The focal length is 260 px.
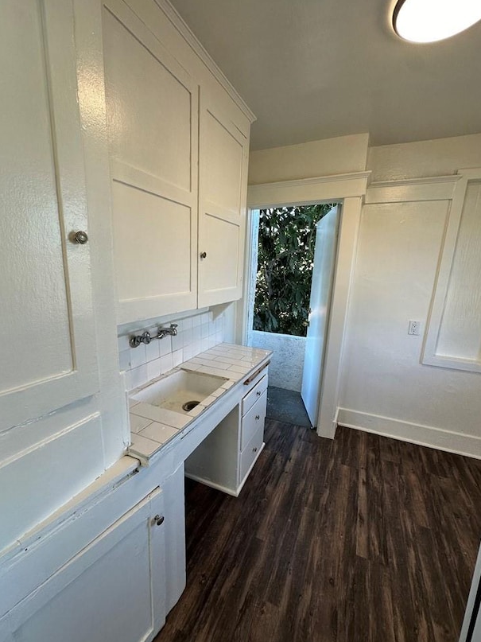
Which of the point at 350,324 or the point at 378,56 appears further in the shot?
the point at 350,324

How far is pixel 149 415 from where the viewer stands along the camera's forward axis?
1.10m

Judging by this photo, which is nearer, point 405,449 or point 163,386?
point 163,386

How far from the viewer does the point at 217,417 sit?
136cm

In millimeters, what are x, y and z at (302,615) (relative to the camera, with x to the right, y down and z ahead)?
(271, 1289, 1144)

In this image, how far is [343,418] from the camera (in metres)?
2.56

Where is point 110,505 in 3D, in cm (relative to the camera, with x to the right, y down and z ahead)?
(-38, 54, 77)

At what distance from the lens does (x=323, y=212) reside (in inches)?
126

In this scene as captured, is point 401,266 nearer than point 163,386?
No

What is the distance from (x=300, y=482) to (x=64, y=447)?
1702 mm

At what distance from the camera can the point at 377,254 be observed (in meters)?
2.22

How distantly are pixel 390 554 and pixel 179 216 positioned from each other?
6.74 ft

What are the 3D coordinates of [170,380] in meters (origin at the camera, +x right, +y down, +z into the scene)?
(-0.42, 0.36, 1.58)

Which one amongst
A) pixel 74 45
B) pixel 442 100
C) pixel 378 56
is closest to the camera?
pixel 74 45

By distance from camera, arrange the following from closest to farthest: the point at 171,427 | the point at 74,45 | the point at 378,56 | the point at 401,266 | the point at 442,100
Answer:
the point at 74,45 → the point at 171,427 → the point at 378,56 → the point at 442,100 → the point at 401,266

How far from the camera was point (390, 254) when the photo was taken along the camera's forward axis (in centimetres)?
218

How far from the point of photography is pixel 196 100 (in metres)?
1.22

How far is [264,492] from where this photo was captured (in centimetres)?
177

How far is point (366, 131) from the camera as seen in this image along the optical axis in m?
1.82

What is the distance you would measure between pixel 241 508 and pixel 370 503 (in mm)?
851

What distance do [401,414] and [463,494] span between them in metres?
0.66

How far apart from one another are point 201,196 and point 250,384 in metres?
1.14

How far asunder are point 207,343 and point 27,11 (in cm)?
172
